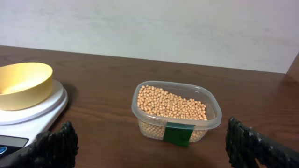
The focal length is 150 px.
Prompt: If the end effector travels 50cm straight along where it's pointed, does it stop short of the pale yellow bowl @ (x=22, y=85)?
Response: No

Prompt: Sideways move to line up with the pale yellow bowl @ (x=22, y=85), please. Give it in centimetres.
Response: Left by 27.2cm

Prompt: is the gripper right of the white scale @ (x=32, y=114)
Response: Yes

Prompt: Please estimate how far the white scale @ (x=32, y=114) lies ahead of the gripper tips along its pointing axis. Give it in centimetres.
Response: 15.1cm

